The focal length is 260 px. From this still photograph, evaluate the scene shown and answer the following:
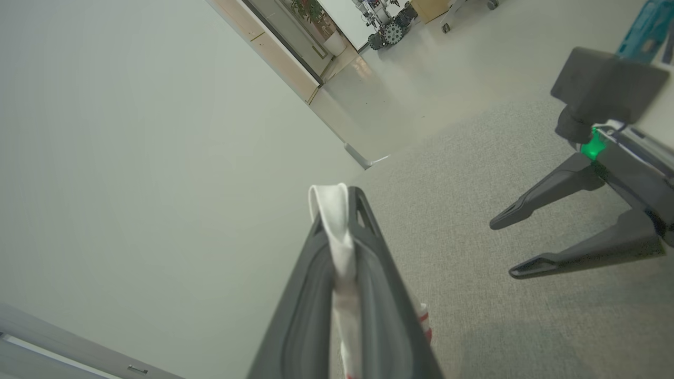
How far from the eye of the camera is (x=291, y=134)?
3.310 ft

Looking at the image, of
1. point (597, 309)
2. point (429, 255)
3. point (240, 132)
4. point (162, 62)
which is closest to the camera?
point (597, 309)

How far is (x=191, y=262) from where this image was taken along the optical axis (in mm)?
595

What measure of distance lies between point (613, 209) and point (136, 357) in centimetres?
75.3

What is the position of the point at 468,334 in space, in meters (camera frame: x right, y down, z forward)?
(0.127, 0.149, 0.241)

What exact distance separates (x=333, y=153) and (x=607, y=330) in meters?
1.027

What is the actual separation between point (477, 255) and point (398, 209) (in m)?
0.172

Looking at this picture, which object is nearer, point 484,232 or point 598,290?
point 598,290

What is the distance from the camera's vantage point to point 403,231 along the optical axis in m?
0.403

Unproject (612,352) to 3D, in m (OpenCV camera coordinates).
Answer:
(0.202, 0.128, 0.172)

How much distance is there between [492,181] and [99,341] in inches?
28.07

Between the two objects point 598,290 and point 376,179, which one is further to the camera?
point 376,179

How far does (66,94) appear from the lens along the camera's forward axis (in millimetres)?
460

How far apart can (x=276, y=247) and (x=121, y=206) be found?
1.299ft

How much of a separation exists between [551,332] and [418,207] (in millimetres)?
236

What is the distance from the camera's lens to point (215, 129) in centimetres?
78.3

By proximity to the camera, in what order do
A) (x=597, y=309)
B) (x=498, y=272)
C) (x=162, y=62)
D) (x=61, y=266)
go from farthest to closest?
(x=162, y=62), (x=61, y=266), (x=498, y=272), (x=597, y=309)

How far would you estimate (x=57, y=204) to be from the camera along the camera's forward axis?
421mm

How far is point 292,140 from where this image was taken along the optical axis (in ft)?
3.279

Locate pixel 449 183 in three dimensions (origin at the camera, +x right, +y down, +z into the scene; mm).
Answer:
(182, 6, 412)

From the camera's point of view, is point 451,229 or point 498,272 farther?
point 451,229

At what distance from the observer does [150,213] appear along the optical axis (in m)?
0.576

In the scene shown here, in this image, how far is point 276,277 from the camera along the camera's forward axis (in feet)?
2.413
